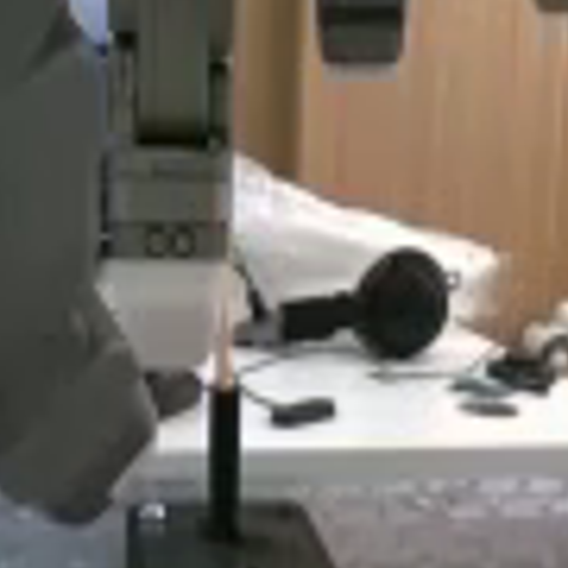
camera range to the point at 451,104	2709 millimeters
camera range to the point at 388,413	801 millimeters
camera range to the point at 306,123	2640 millimeters
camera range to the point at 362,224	1125 millimeters
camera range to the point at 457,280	1112 millimeters
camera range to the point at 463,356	1042 millimeters
